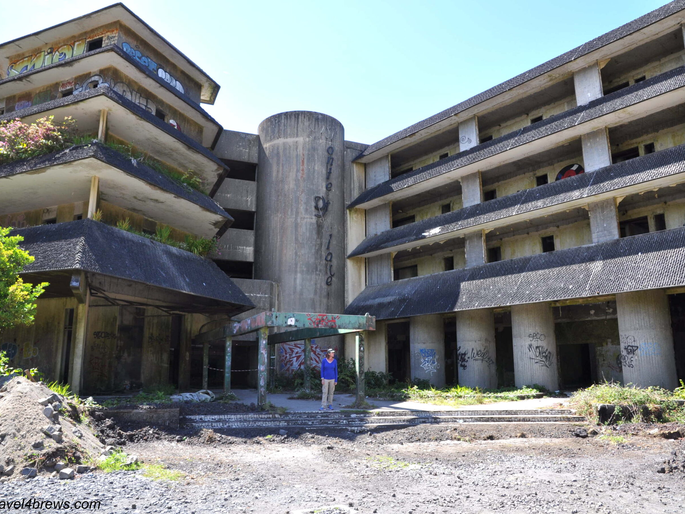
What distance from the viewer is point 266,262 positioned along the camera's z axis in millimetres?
29257

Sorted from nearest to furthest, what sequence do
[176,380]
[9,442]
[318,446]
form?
[9,442], [318,446], [176,380]

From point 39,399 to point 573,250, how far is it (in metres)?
18.9

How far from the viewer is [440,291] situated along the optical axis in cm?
2384

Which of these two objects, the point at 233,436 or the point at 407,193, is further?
the point at 407,193

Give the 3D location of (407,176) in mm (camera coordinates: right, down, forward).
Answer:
(3620, -4455, 27847)

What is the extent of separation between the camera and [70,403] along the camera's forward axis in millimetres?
9678

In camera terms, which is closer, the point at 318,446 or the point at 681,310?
the point at 318,446

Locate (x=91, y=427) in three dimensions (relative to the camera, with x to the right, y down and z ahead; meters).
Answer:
(-4.82, 3.26, 9.58)

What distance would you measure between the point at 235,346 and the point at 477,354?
1283 centimetres

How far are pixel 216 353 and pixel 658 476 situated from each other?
2228 centimetres

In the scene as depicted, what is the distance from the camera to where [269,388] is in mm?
22533

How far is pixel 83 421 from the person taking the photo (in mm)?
9649

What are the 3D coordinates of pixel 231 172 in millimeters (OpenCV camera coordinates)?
(-7428, -5658, 33588)

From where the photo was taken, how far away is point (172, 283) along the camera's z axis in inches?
678

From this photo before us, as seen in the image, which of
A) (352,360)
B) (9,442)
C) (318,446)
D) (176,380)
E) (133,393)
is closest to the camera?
(9,442)

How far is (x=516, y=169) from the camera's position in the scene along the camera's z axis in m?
25.3

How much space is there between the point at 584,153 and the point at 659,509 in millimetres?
18395

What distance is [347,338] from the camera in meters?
29.8

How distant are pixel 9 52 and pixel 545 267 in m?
25.9

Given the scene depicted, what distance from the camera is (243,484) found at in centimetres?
683

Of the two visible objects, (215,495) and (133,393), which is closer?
(215,495)

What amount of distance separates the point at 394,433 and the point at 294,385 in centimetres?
1372
